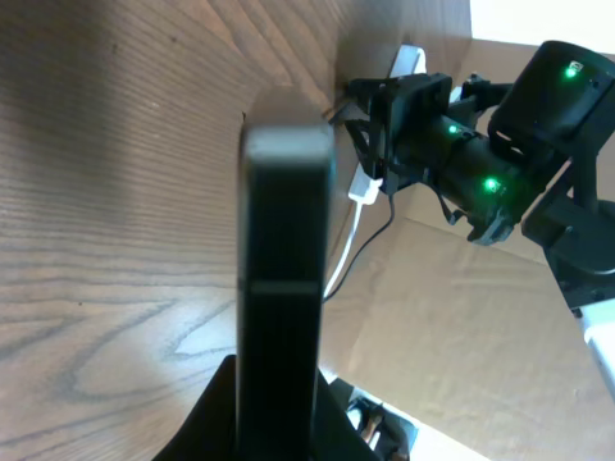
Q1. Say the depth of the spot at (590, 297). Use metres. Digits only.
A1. 0.279

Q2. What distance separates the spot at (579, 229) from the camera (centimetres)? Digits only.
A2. 27.5

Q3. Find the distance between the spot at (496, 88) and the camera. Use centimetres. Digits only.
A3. 40.0

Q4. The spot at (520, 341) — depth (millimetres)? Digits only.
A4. 875

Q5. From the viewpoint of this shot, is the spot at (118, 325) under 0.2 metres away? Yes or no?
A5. no

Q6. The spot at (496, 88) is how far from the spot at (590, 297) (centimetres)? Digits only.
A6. 21.2

